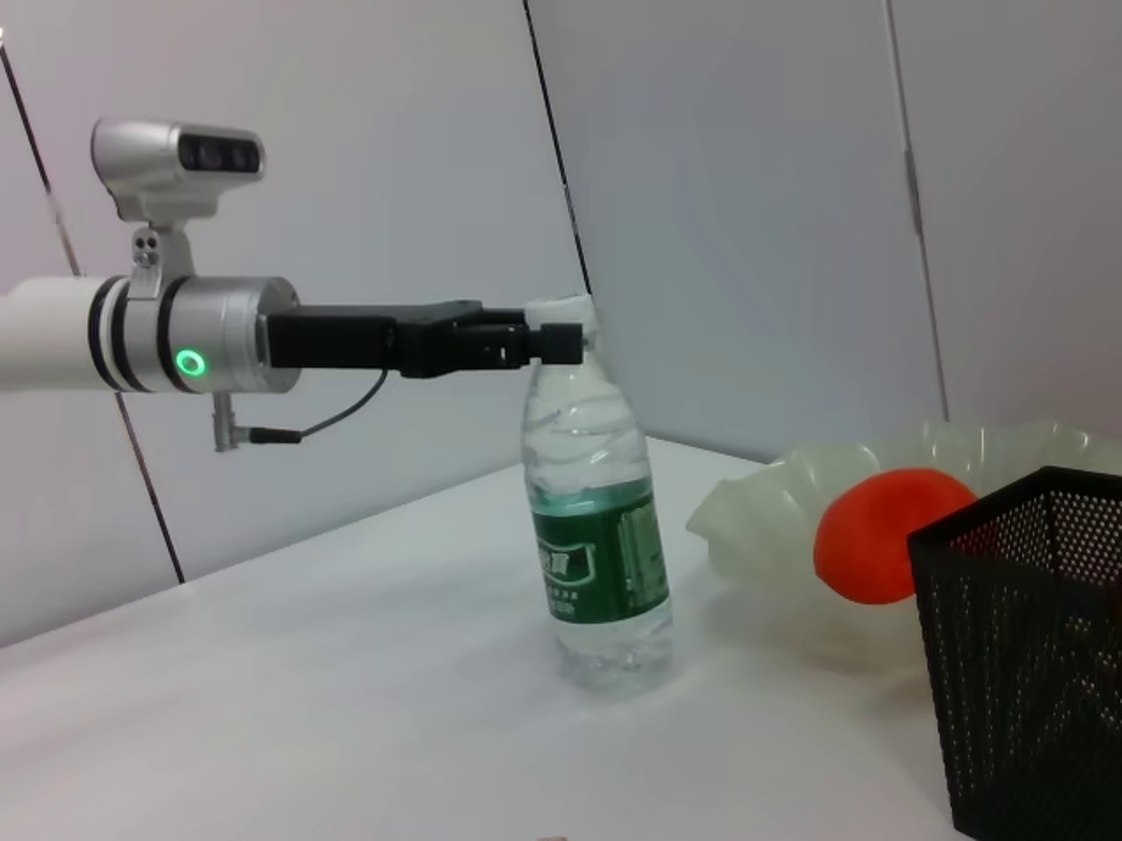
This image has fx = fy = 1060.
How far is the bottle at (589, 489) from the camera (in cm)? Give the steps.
Actual size: about 19.3 cm
Edges: (561, 301), (620, 687)
Size in the image = sqrt((620 - 561)^2 + (687 - 301)^2) = 390 px
Distance from the camera = focal length * actual size / size in the image = 1060 * 19.3 / 390 = 52.5 cm
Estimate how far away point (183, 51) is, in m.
0.79
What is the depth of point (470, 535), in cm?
80.3
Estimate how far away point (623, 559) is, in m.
0.49
